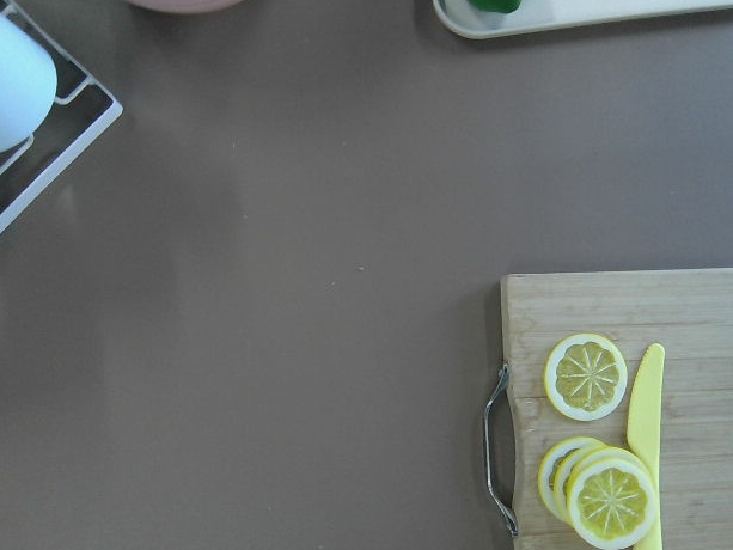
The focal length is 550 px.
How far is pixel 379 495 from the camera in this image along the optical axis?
1.284 ft

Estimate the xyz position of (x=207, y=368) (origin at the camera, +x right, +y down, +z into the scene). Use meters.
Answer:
(-0.113, 0.067, 0.396)

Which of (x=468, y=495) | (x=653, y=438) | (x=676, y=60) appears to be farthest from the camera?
(x=676, y=60)

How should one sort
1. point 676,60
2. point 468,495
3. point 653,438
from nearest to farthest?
point 653,438 → point 468,495 → point 676,60

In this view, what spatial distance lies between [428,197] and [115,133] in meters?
0.24

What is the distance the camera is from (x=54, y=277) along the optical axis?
399 millimetres

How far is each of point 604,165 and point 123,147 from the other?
362 mm

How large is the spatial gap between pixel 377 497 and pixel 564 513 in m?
0.12

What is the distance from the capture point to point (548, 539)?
359 mm

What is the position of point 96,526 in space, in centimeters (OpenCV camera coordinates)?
(-18.5, 17.2, 38.0)

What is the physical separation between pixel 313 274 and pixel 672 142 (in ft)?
0.96

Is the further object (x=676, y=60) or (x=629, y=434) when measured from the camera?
(x=676, y=60)

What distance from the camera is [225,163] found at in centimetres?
41.5

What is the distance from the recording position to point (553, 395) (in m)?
0.37

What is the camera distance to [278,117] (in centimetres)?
42.0

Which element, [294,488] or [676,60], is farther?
[676,60]

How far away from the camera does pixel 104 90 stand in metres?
0.41

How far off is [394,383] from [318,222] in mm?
130

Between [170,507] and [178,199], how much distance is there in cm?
21.8

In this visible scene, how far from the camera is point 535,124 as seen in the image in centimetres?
42.5

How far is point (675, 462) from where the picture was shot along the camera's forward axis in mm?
369

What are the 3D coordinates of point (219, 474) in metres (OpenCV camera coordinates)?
(-0.102, 0.139, 0.388)

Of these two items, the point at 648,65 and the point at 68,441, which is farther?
the point at 648,65
